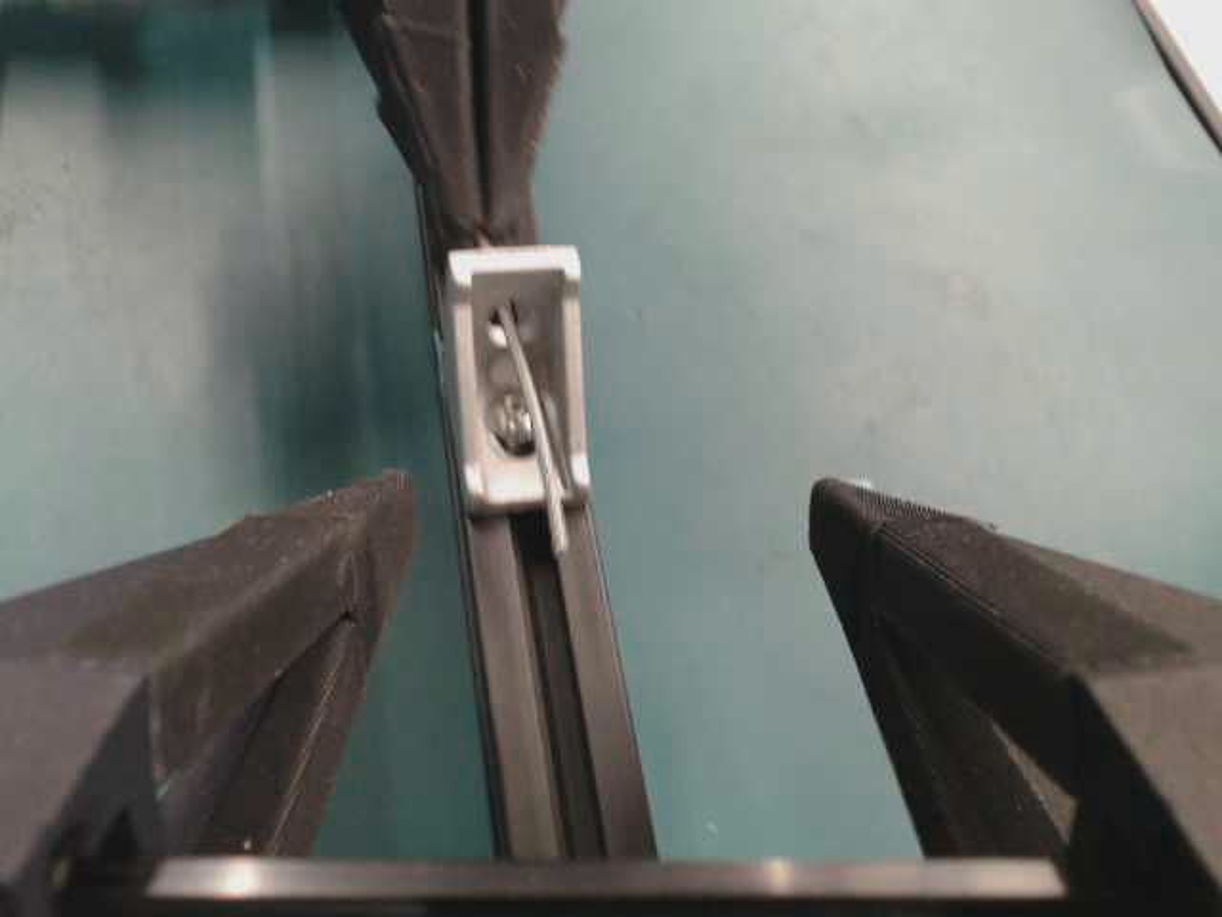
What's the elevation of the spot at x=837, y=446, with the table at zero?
0.000 meters
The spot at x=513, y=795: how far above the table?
0.036 meters
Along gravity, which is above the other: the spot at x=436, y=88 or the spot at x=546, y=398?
the spot at x=436, y=88
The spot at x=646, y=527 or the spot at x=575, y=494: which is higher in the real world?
the spot at x=575, y=494
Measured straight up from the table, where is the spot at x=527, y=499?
0.039 meters
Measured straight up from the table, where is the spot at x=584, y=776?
0.034 meters
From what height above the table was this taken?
0.194 meters
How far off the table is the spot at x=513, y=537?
0.034 meters
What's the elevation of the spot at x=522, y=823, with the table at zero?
0.036 meters
